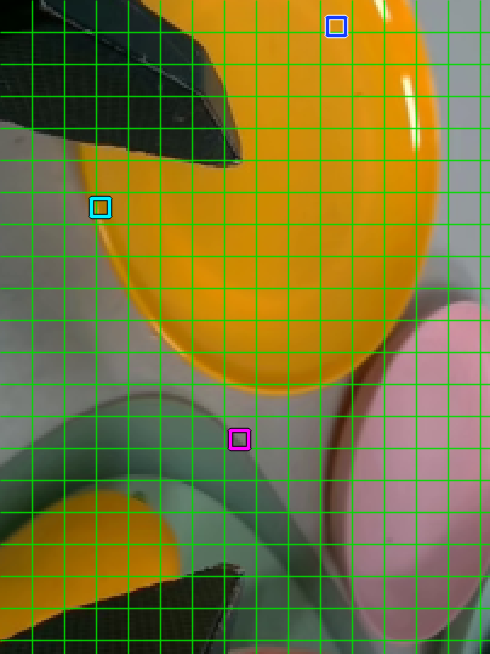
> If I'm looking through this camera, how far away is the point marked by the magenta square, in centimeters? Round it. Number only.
25
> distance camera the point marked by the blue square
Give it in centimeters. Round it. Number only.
25
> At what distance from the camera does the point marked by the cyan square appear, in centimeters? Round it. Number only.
18
